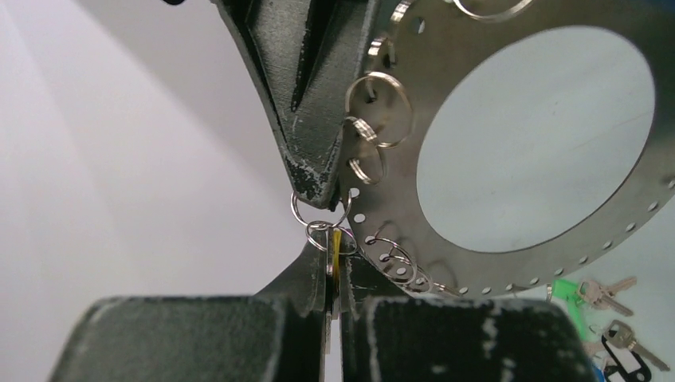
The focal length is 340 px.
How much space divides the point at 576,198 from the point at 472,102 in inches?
10.31

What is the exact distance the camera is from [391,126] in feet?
0.377

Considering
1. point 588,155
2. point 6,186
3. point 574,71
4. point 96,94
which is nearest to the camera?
point 588,155

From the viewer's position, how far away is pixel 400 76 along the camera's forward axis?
0.108 m

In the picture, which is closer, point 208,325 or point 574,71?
point 208,325

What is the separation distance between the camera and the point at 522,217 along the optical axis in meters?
0.460

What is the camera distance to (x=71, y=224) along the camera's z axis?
563 mm

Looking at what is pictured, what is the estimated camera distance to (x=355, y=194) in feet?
0.404

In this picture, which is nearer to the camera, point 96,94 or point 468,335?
point 468,335

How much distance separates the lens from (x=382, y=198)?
12.5 cm

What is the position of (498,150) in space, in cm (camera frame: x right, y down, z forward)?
(24.4, -6.2, 51.6)

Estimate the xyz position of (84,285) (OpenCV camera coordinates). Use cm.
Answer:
(-41.1, 15.3, 55.6)

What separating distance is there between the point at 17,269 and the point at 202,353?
2.318ft

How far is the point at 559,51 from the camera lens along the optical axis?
427 millimetres

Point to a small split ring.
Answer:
[298,216]

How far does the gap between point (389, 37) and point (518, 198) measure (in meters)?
0.440

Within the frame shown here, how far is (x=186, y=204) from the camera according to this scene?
0.621m
